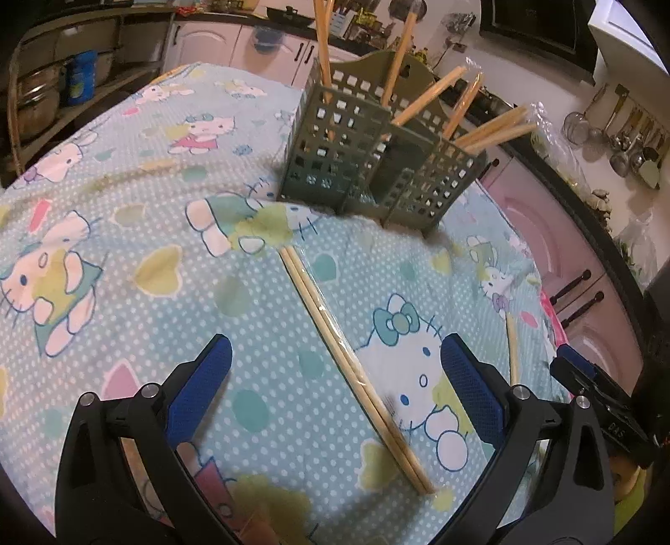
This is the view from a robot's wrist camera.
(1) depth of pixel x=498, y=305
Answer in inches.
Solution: 10.2 inches
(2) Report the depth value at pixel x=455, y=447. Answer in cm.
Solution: 13.5 centimeters
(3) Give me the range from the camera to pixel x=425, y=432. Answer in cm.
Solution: 13.7 centimeters
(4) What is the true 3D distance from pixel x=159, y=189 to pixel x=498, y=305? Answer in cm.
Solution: 36.4 centimeters
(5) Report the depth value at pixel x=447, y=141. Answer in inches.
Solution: 7.5 inches
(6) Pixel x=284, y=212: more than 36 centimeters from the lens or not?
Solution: No
